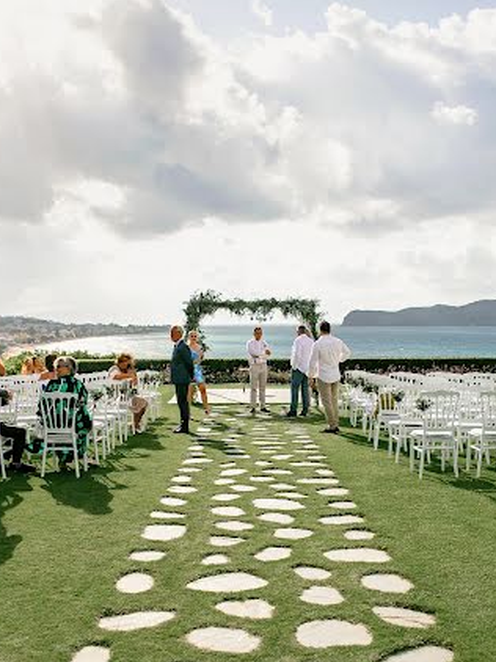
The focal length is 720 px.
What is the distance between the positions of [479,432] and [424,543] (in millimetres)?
3913

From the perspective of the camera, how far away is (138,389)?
14.4 metres

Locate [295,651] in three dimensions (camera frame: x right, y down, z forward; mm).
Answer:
(222, 1491, 3232)

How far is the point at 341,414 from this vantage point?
51.0 feet

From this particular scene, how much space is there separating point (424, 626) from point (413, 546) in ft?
5.06

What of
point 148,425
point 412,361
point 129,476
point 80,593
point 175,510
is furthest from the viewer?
point 412,361

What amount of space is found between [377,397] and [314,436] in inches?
47.4

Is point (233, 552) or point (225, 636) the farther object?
point (233, 552)

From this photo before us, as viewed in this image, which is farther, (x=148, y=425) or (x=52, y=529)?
(x=148, y=425)

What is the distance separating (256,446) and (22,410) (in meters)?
3.40

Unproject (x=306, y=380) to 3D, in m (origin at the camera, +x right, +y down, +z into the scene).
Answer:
(1.21, 1.03, 14.67)

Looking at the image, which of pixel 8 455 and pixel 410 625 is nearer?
pixel 410 625

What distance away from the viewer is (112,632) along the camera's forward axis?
11.4 ft

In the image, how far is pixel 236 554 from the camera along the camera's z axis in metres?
4.80

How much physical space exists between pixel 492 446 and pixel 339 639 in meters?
6.87

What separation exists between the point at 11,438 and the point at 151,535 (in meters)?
3.90

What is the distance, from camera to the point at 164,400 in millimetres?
18932

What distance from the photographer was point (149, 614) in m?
3.74

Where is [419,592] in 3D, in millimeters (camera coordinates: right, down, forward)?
(1003, 1525, 4079)

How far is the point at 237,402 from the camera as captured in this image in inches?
711

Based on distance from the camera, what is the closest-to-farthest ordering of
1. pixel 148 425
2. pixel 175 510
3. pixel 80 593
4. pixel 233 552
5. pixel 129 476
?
pixel 80 593
pixel 233 552
pixel 175 510
pixel 129 476
pixel 148 425

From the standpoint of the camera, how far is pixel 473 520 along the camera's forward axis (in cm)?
595

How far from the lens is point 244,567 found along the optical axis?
14.8 feet
